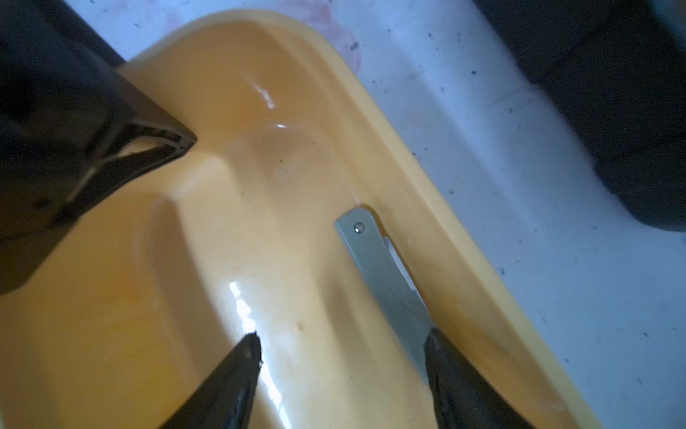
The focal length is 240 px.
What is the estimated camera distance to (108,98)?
0.200 feet

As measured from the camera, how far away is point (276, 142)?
154mm

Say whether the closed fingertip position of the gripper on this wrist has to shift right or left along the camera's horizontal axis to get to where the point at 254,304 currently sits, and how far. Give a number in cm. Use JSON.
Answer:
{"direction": "left", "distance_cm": 5.1}

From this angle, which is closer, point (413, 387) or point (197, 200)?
point (413, 387)

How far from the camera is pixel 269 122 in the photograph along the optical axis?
154 mm

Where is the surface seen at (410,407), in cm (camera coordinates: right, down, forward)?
(3.7, 9.6, 12.5)

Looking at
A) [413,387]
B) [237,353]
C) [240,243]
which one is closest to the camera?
[237,353]

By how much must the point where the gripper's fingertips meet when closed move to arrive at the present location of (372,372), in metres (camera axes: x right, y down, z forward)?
(0.017, 0.030, 0.034)

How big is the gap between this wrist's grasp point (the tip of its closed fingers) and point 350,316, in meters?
0.04

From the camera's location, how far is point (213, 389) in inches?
2.62

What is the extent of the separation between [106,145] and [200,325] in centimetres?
11.4

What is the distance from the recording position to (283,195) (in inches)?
5.85

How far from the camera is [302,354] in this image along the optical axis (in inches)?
5.29

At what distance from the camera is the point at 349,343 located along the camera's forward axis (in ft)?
0.43

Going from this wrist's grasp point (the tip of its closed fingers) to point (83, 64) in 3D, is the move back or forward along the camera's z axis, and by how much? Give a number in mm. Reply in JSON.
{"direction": "back", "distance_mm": 36}

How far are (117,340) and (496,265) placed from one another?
0.682ft

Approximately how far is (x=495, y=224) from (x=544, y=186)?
35mm

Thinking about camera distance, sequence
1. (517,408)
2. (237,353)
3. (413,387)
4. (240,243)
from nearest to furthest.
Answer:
(237,353), (517,408), (413,387), (240,243)

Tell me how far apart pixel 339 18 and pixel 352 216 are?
127 millimetres

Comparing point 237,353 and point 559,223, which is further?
point 559,223

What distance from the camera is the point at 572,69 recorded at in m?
0.12

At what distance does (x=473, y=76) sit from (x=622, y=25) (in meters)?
0.06

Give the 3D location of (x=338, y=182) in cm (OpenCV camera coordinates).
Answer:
(-0.1, -1.6, 14.7)

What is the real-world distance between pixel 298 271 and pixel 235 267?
0.127ft

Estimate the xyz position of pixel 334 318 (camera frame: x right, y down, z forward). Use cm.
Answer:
(-0.3, 5.7, 13.5)

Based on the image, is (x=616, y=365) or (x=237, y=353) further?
(x=616, y=365)

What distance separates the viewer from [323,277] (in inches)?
5.49
